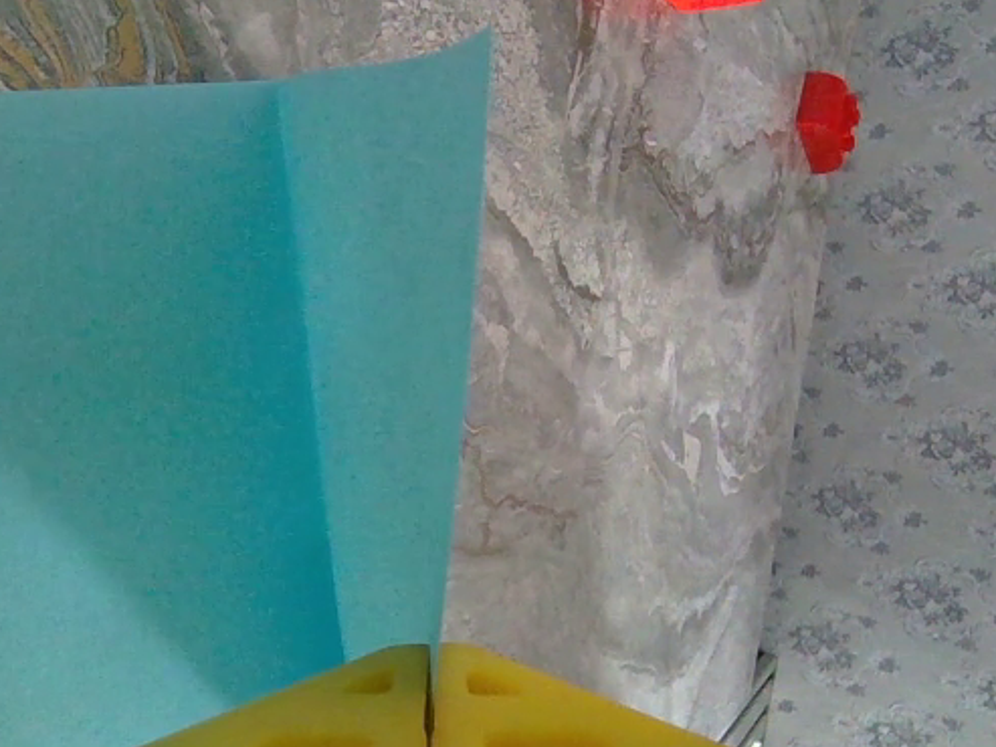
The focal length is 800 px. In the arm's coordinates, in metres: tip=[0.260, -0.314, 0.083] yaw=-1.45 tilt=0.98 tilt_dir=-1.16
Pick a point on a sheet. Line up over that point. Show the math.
Sheet: at (106, 412)
Spot straight below the gripper: (118, 563)
Gap right in the picture ≈ 0.000 m
Gap up in the picture ≈ 0.025 m
Picture right, in the arm's axes = (cos(yaw), sin(yaw)) = (cos(-1.45), sin(-1.45)) = (0.121, -0.993)
Picture up, in the arm's axes = (-sin(yaw), cos(yaw)) = (0.993, 0.121)
Move = gap right × picture right + gap up × picture up = 0.000 × (0.121, -0.993) + 0.025 × (0.993, 0.121) = (0.025, 0.003) m
New position = tip + move = (0.260, -0.314) + (0.025, 0.003) = (0.285, -0.311) m
Length of the move = √(0.025² + 0.003²) = 0.025 m
Lined up before moving (within 0.02 m)? 0.025 ≥ 0.02, so no
